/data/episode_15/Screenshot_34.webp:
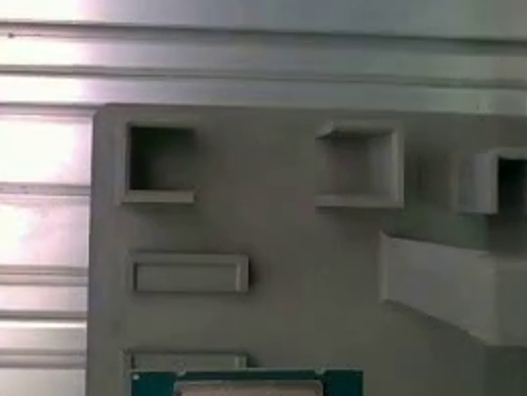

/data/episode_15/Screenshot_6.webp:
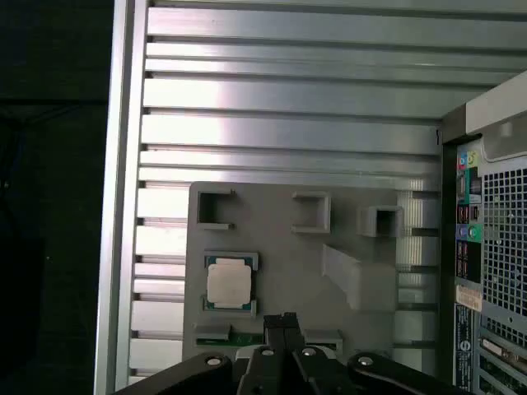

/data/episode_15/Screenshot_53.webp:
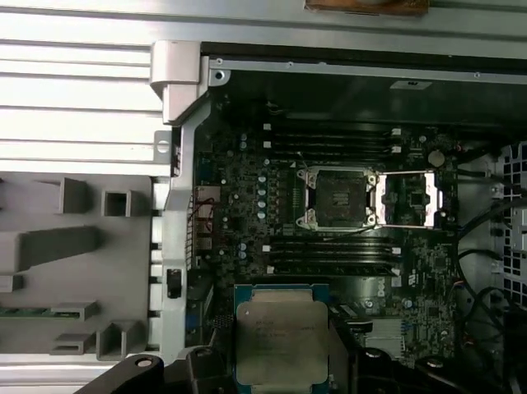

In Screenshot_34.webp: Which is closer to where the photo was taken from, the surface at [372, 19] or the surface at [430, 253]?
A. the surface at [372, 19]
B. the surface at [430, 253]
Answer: B
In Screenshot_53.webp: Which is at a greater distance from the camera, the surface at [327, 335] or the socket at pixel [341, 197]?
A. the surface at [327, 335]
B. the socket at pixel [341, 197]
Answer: B
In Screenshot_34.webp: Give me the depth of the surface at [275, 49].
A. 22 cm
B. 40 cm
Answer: B
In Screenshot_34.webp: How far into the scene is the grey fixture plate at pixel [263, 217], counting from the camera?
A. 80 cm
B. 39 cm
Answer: B
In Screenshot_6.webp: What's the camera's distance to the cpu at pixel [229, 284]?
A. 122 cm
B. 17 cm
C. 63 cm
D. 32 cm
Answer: D
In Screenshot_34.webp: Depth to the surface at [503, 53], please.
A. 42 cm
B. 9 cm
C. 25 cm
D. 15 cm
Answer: A
